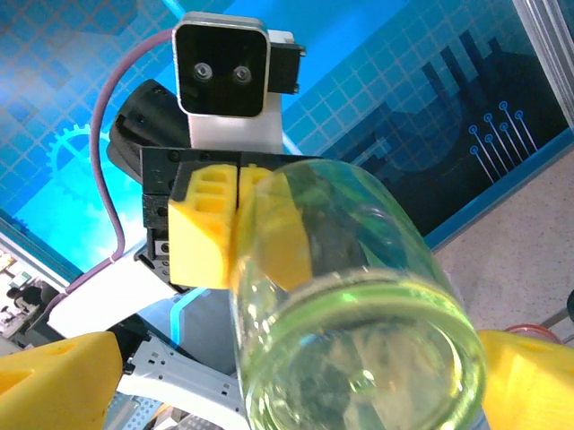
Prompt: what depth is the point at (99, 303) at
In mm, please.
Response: The point at (99, 303) sits about 367mm away.

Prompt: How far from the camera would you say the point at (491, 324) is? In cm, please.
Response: About 52.5cm from the camera.

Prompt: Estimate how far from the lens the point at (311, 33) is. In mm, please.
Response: Estimated at 614mm.

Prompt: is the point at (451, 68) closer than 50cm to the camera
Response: No.

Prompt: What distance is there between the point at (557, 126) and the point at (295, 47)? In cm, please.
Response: It's about 80.8cm.

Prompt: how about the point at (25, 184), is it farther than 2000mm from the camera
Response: No.

